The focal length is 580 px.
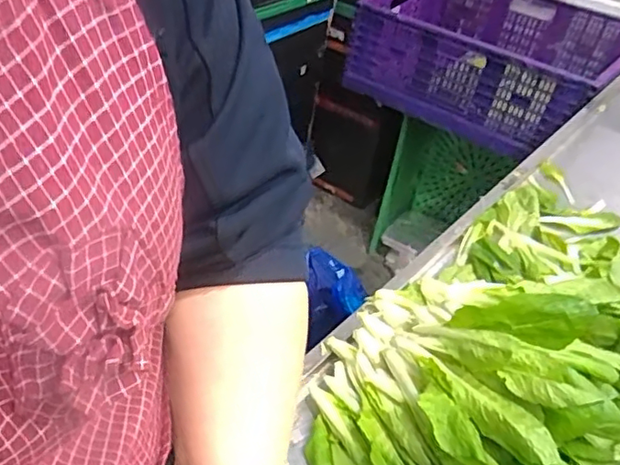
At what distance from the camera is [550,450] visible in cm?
46.9

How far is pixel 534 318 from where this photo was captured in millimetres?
547

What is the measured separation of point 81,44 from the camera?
0.19 meters

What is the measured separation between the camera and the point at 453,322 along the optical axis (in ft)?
1.90

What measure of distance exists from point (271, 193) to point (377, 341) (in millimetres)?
371

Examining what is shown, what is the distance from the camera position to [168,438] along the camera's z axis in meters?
0.33

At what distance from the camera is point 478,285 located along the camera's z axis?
24.81 inches

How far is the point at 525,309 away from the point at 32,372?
47.2 centimetres

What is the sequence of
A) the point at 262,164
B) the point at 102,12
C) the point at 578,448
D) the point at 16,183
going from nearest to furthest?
the point at 16,183, the point at 102,12, the point at 262,164, the point at 578,448

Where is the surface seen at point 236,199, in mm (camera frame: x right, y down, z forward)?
(-39, -16, 301)

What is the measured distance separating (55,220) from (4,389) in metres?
0.06

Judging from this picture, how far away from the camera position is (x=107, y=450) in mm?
270

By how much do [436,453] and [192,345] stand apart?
295 mm

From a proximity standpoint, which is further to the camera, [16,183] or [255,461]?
[255,461]

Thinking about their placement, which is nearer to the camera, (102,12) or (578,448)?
(102,12)

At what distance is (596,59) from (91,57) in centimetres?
163.7

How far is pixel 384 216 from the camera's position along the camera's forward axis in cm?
205.2

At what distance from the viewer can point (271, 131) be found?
305mm

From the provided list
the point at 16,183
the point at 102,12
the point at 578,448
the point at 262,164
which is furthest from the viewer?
the point at 578,448

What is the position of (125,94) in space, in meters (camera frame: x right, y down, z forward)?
(-0.066, -0.048, 0.206)

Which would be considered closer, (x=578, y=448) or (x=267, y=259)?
(x=267, y=259)

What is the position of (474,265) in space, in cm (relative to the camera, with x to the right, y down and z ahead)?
(21.8, 5.1, 83.1)

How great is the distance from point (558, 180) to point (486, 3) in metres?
0.91
